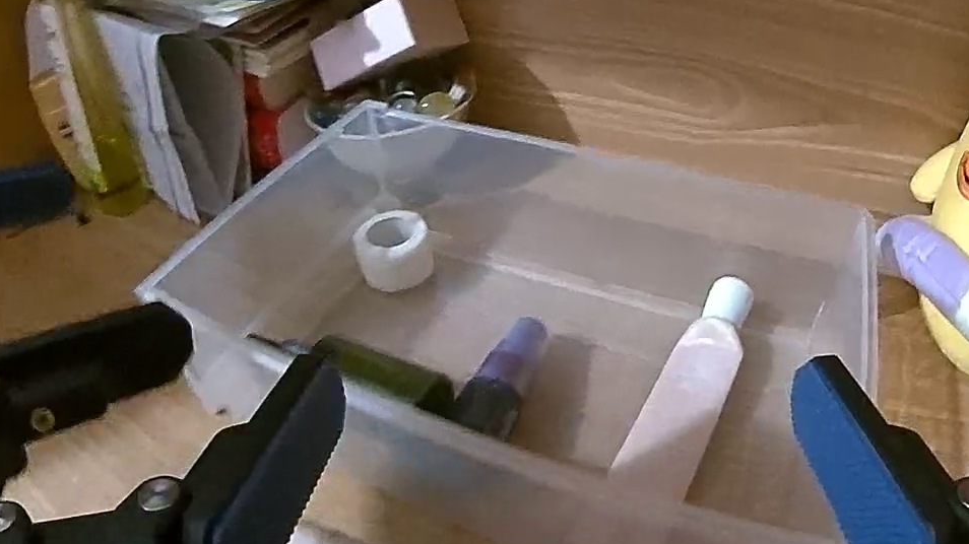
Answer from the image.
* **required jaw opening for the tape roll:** 38 millimetres
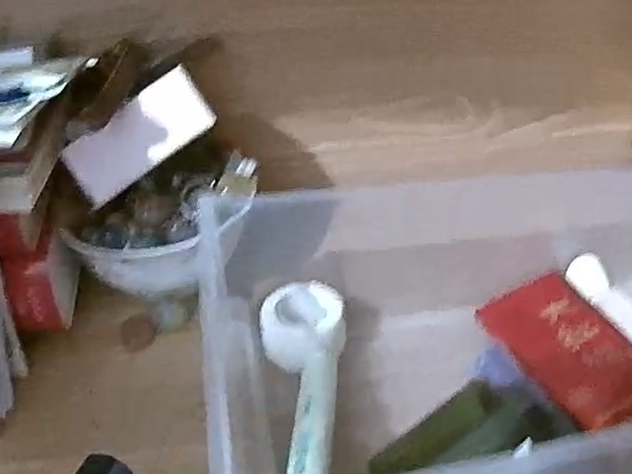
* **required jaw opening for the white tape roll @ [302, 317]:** 38 millimetres
